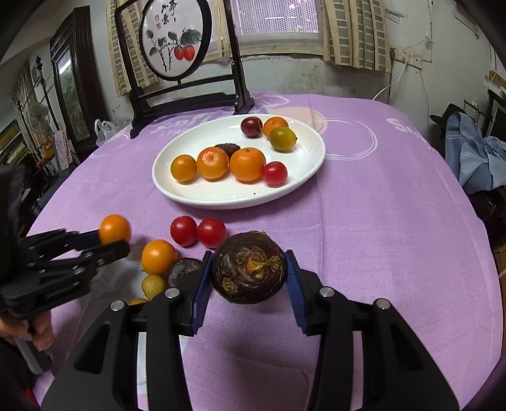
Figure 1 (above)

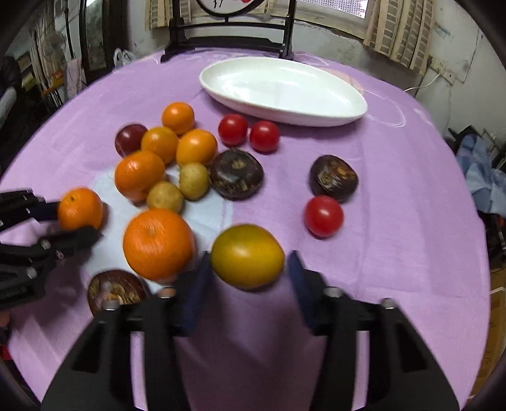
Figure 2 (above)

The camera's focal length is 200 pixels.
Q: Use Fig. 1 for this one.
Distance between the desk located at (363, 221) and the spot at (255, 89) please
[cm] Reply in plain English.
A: Around 102.5 cm.
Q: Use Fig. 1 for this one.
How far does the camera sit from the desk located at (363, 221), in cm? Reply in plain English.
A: I'd estimate 18.4 cm.
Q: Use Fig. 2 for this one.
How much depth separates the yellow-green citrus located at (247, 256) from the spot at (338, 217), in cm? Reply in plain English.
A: The spot at (338, 217) sits 2.7 cm further back.
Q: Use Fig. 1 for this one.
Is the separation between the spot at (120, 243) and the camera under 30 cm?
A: Yes
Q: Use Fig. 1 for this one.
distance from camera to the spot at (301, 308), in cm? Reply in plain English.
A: I'd say 7.5 cm.
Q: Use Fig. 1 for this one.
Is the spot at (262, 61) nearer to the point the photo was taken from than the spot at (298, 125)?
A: No
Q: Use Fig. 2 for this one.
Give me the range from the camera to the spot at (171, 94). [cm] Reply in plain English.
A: Somewhere near 25.4 cm.
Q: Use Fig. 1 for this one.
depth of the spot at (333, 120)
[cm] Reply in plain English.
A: That's 34.4 cm.
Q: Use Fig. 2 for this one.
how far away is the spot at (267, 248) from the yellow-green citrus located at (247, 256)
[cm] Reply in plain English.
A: The distance is about 1.2 cm.
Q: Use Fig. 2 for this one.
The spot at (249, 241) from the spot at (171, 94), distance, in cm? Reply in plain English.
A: Approximately 27.9 cm.
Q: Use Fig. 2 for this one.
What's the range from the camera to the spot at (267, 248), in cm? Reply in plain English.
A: 10.1 cm.
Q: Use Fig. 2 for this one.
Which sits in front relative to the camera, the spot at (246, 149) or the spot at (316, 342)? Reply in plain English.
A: The spot at (316, 342) is the nearer one.
